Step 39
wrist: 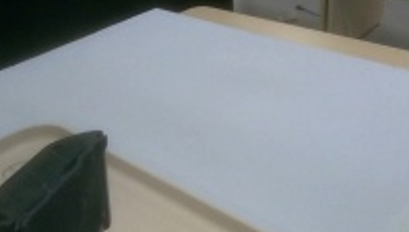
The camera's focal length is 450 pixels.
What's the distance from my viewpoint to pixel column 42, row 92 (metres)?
0.512
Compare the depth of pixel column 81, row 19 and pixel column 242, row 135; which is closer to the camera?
pixel column 242, row 135
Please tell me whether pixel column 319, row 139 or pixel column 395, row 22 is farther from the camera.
pixel column 395, row 22
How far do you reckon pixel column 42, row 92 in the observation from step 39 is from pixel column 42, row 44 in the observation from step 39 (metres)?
0.746
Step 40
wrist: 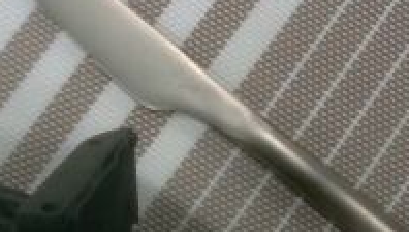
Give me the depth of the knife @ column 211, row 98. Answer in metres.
0.147
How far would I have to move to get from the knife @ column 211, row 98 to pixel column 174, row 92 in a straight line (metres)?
0.012
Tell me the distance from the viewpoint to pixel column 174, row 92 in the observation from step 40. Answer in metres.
0.148
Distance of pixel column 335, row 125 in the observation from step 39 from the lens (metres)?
0.414
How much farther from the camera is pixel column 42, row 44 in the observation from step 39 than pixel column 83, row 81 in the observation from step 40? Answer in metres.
1.050
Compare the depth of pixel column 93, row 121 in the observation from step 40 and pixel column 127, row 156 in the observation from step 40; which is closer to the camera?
pixel column 127, row 156 in the observation from step 40
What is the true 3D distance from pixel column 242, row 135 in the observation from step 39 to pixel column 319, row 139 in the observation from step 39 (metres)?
0.069
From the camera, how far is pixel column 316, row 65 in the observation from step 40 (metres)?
0.149
